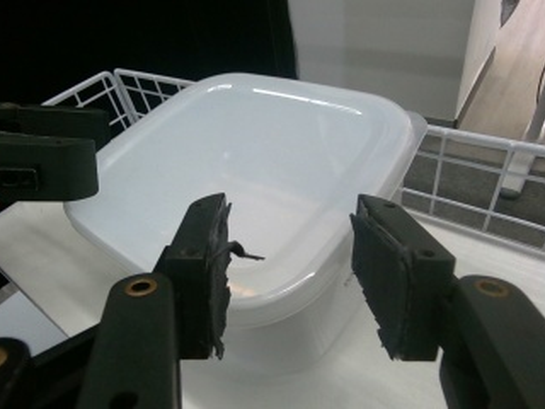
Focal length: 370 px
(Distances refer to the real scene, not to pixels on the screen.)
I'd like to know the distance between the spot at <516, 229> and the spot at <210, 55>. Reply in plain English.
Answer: 1.25 m or so.
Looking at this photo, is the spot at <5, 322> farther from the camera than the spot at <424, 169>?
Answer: no
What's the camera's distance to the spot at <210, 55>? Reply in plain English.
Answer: Estimated at 1.44 m.
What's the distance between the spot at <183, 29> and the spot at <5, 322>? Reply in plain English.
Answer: Estimated: 1.19 m.
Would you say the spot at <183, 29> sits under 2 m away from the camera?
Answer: yes
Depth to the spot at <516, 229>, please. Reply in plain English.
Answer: Roughly 1.20 m from the viewpoint.
